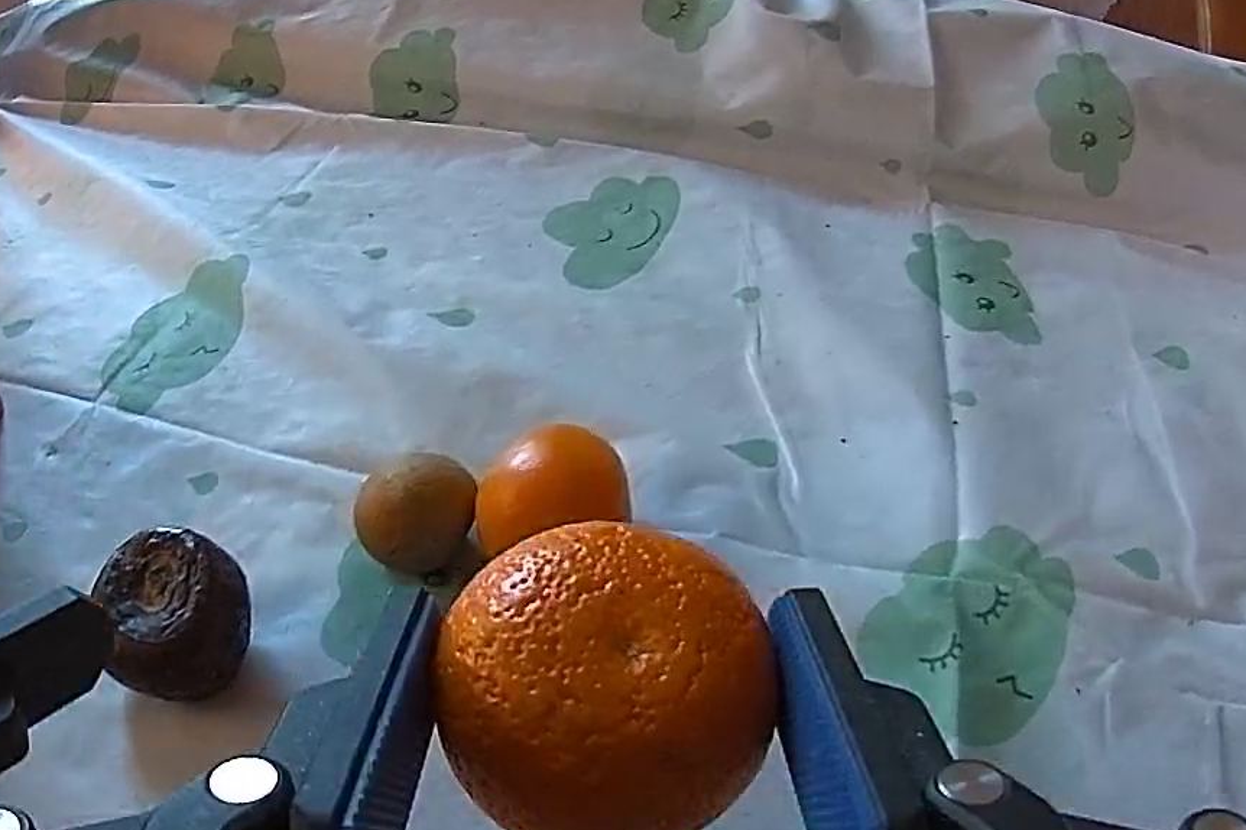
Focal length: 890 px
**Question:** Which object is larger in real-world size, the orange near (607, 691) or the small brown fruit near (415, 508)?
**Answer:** The orange.

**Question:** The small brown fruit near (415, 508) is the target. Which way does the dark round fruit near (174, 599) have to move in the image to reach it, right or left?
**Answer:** Right.

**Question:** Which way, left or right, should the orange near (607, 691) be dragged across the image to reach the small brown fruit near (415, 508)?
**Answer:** Left.

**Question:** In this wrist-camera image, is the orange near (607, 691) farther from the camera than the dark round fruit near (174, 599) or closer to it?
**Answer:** Closer.

